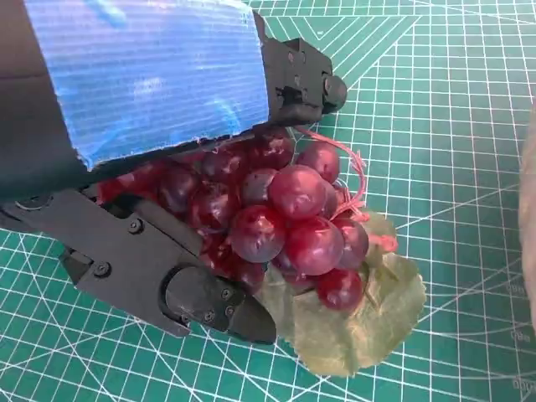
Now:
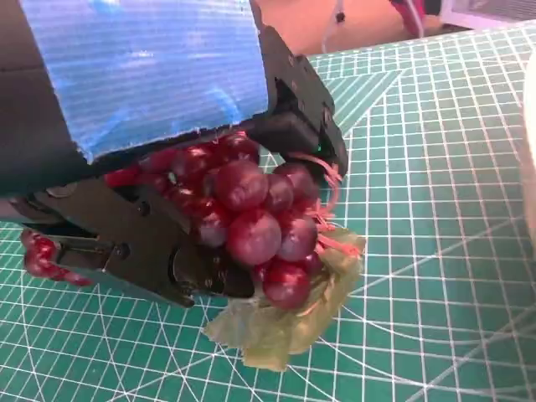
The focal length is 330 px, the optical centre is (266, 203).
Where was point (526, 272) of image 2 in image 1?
[503, 239]
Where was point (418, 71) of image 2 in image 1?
[434, 20]
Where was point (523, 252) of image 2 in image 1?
[504, 221]
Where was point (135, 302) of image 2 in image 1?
hidden
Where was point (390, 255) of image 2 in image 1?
[387, 213]
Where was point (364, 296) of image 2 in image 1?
hidden
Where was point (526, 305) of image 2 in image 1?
[498, 267]
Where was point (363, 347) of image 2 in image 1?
hidden
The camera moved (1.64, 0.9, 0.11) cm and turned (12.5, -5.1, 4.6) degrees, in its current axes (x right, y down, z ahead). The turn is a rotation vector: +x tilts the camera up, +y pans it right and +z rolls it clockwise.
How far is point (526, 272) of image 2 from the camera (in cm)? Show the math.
Match in image 1: (503, 239)
Lens distortion: small
With the camera's turn undone = (503, 239) rotated by (-12.5, 5.1, -4.6) degrees = (569, 297)
Disparity in x = 569 - 526 = 43 px
Pixels from centre = 569 - 266 = 303 px
Depth = (focal length * move right - pixels from centre * move ahead) / disparity = (330 * 1.64 - 303 * 0.11) / 43 = (541.2 - 33.33) / 43 = 507.87 / 43 = 11.8 cm
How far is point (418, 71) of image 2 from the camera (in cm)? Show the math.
Match in image 1: (434, 20)
Lens distortion: small
With the camera's turn undone = (434, 20) rotated by (-12.5, 5.1, -4.6) degrees = (442, 86)
Disparity in x = 442 - 418 = 24 px
Pixels from centre = 442 - 266 = 176 px
Depth = (focal length * move right - pixels from centre * move ahead) / disparity = (330 * 1.64 - 176 * 0.11) / 24 = (541.2 - 19.36) / 24 = 521.84 / 24 = 21.7 cm
